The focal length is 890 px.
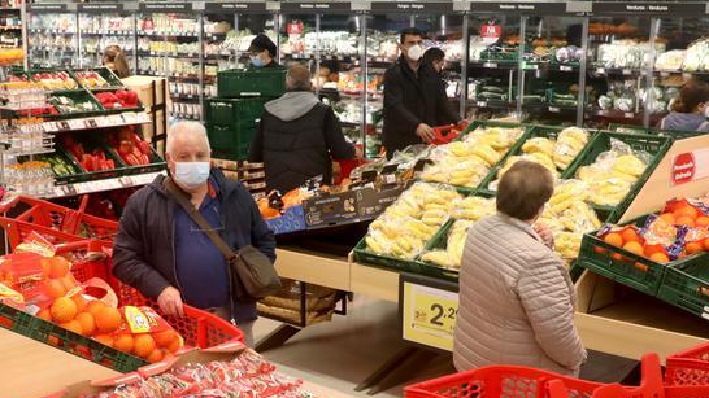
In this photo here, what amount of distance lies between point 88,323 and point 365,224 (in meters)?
2.95

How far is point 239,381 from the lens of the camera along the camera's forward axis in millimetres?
2509

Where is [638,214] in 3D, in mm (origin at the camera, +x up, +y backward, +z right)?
(-78, -4625, 1450)

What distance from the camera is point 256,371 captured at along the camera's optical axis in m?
2.58

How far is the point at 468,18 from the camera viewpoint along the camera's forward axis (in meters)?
9.74

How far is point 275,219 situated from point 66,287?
94.2 inches

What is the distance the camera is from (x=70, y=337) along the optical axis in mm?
2506

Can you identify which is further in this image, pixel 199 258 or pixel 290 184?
pixel 290 184

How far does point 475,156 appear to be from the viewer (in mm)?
5336

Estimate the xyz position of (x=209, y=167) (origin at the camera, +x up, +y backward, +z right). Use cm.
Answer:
(13, -355, -58)

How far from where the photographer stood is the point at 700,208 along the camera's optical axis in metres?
4.65

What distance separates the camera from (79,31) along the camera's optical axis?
48.4 ft

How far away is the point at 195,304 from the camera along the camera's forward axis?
3600 millimetres

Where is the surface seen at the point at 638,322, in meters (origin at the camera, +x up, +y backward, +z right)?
(-0.57, -4.19, 1.31)

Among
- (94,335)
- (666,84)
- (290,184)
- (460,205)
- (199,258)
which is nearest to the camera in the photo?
(94,335)

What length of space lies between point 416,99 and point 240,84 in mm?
2122

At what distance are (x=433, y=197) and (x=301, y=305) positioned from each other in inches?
42.8

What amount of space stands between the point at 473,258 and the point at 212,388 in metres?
1.21

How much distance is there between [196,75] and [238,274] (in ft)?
32.0

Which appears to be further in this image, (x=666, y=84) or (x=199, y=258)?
(x=666, y=84)

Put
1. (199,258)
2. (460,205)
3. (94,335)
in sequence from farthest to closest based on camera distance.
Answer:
(460,205)
(199,258)
(94,335)

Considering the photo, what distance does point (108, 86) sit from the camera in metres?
7.55

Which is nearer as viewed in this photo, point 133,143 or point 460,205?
point 460,205
